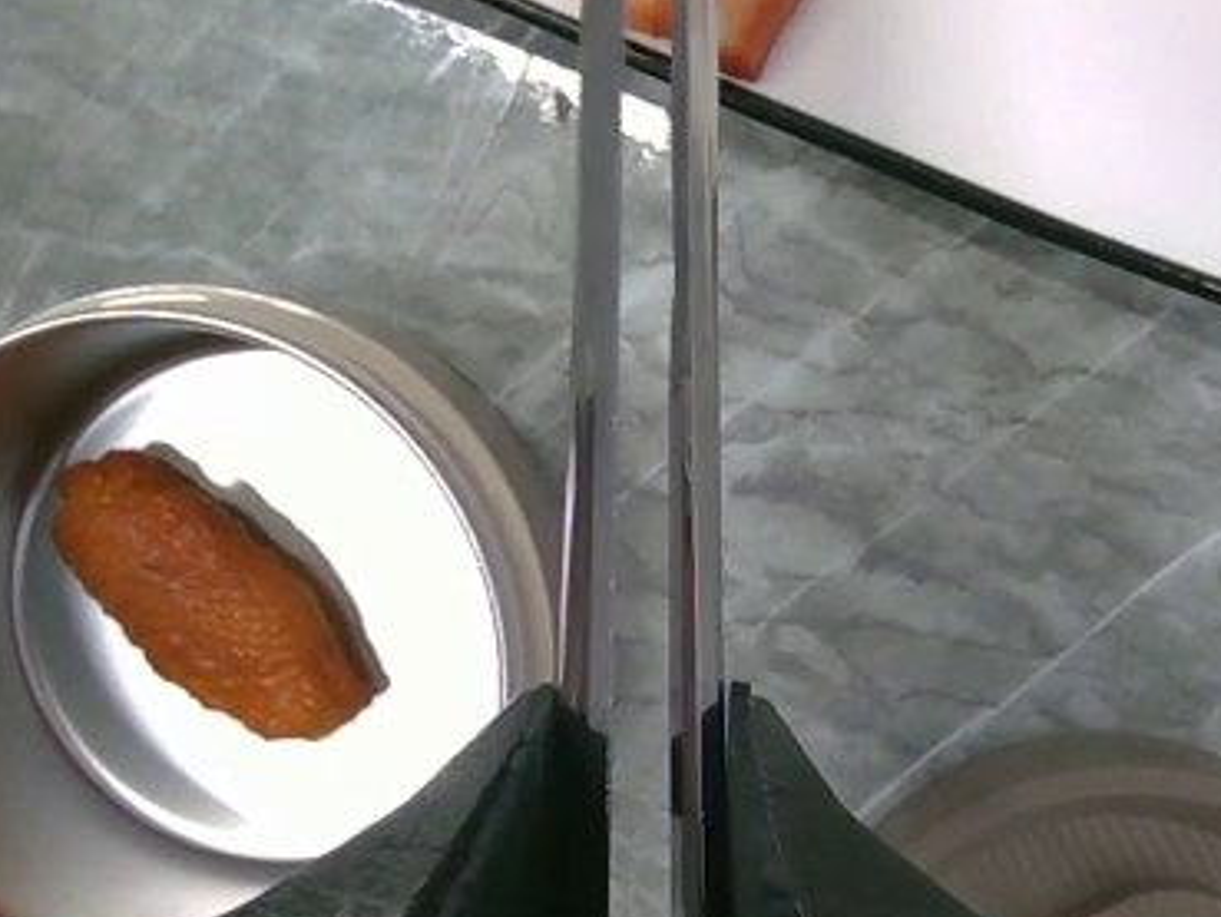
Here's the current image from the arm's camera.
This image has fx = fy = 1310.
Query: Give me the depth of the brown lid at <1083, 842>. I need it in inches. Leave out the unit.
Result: 9.4
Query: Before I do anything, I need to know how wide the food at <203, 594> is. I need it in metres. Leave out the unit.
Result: 0.031
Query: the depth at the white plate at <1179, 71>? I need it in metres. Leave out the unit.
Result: 0.216
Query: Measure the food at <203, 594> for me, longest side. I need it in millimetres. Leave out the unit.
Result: 66
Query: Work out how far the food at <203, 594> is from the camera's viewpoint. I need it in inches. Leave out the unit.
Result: 9.1
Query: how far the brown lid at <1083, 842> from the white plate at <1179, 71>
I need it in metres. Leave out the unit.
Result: 0.136
